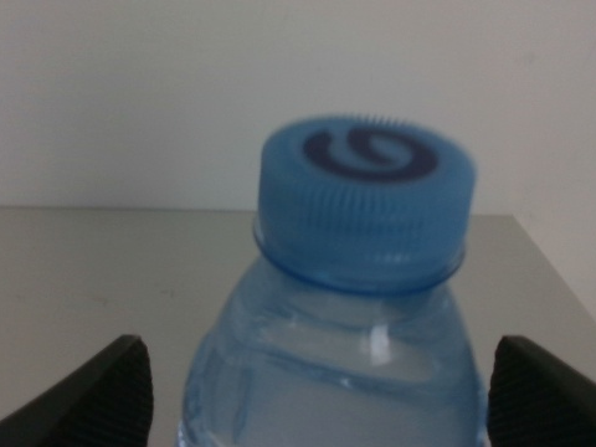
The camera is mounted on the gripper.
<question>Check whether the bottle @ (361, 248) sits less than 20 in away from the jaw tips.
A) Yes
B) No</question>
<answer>A)</answer>
